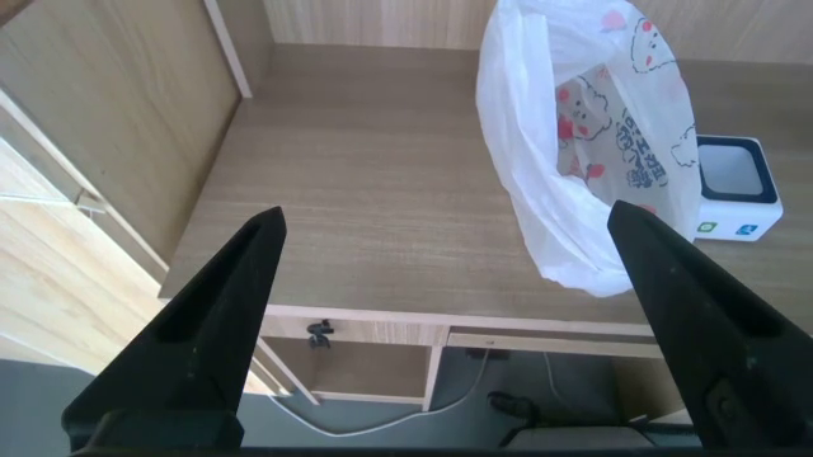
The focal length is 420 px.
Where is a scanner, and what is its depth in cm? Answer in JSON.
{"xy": [734, 184], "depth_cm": 44.0}
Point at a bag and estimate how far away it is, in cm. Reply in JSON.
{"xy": [584, 141], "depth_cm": 53.2}
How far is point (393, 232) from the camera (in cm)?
46.7
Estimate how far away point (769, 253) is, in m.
0.46
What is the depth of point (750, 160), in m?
0.45
